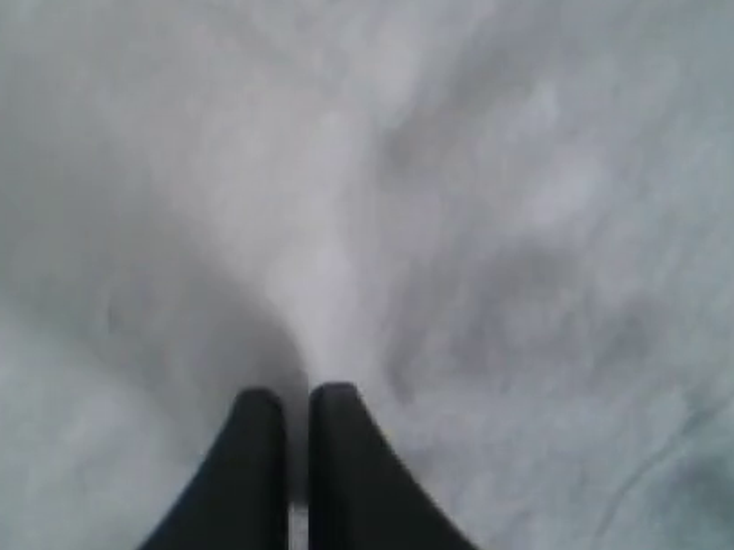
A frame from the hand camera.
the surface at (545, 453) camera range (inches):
4.8
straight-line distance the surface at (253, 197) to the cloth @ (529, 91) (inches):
1.5
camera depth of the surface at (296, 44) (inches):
4.6
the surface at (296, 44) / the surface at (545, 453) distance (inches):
2.5
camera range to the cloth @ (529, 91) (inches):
4.4
